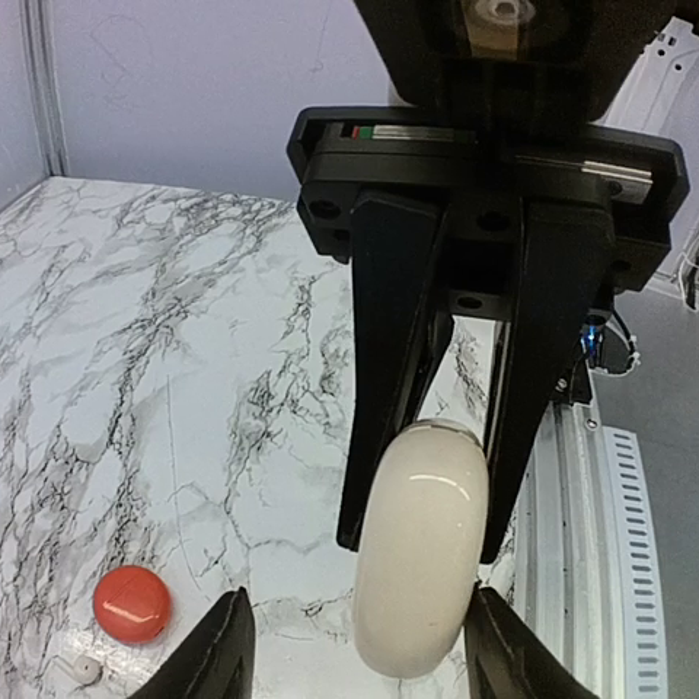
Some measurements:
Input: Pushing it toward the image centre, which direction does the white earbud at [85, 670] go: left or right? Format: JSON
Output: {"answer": "right"}
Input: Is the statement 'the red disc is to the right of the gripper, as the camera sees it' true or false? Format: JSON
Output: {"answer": "false"}
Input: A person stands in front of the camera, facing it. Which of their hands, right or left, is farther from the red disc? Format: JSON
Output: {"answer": "left"}
